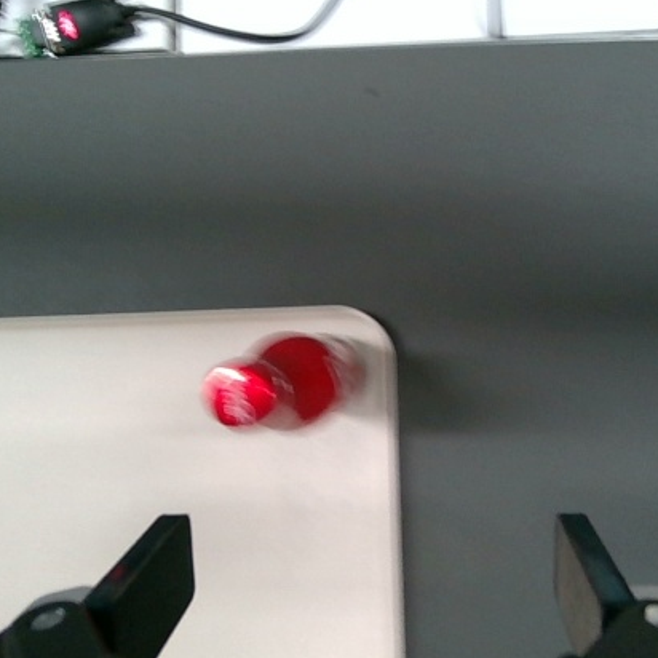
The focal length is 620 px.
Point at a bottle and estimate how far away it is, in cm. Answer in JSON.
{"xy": [296, 377], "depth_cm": 32.8}
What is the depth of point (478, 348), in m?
0.422
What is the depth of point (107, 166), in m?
0.447
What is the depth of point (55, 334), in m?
0.444
